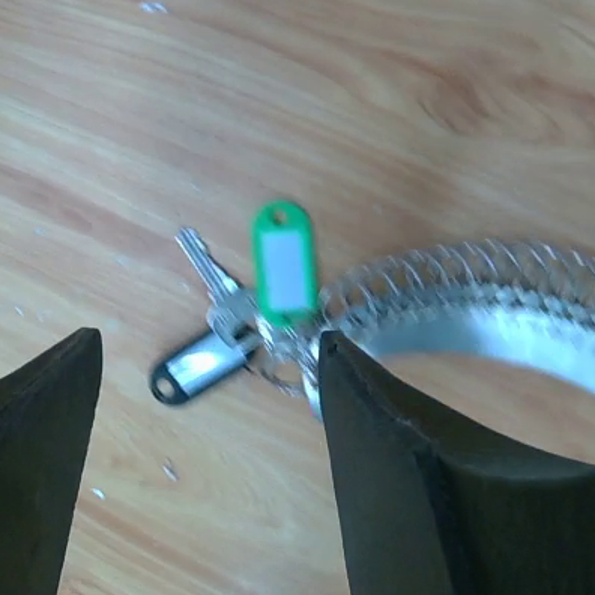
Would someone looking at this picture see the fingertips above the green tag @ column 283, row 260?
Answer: No.
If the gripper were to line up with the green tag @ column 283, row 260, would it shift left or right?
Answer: Right, no doubt.
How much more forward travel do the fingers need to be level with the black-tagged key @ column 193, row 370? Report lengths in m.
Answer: Estimated 0.041 meters.
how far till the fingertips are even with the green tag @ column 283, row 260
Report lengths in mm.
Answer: 62 millimeters ahead.
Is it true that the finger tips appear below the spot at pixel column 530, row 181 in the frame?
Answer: Yes.
